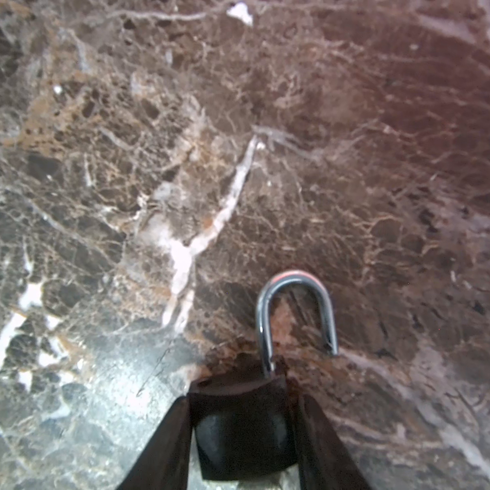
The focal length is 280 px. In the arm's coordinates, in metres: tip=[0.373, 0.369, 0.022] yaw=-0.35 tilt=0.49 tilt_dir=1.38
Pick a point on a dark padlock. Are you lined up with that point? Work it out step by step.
Dark padlock: at (241, 428)
Spot straight below the gripper: (238, 411)
Gap right in the image ≈ 0.002 m
Gap up in the image ≈ -0.002 m
Image right, in the arm's axes = (cos(yaw), sin(yaw)) = (cos(-0.35), sin(-0.35)) = (0.939, -0.343)
Image up, in the arm's axes = (-sin(yaw), cos(yaw)) = (0.343, 0.939)
Move = gap right × image right + gap up × image up = 0.002 × (0.939, -0.343) + (-0.002) × (0.343, 0.939) = (0.001, -0.003) m
Target = tip + move = (0.373, 0.369) + (0.001, -0.003) = (0.374, 0.366) m
Distance to move = √(0.001² + (-0.003)²) = 0.003 m
Lined up (within 0.02 m)? 0.003 < 0.02, so yes
